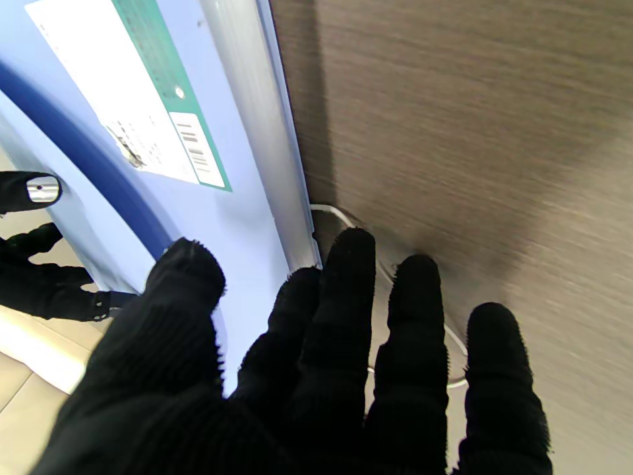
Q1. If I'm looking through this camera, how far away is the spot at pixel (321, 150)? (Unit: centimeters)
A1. It's roughly 14.2 centimeters from the lens.

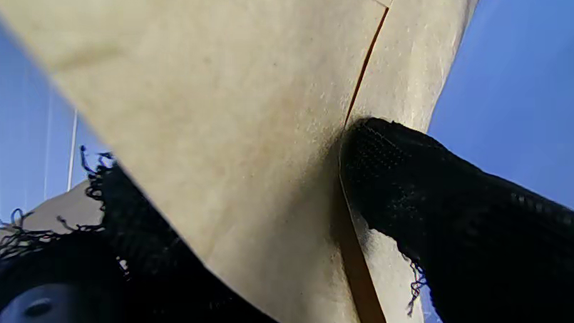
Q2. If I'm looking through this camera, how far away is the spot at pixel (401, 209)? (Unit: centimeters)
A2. It's roughly 8.5 centimeters from the lens.

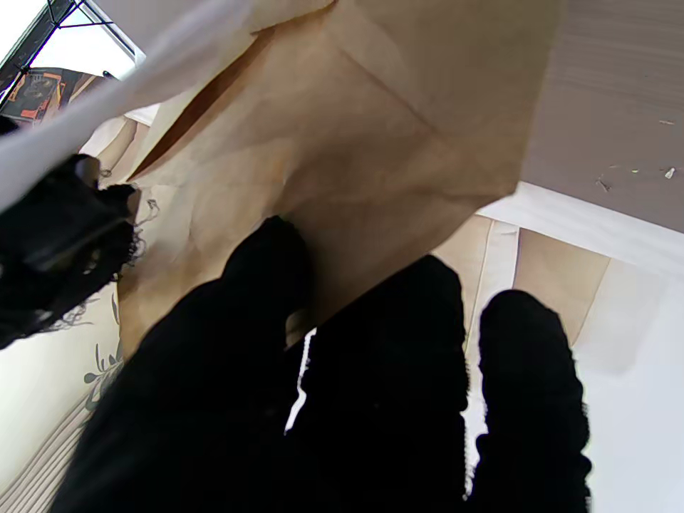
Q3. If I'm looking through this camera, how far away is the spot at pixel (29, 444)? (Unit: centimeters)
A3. It's roughly 62.4 centimeters from the lens.

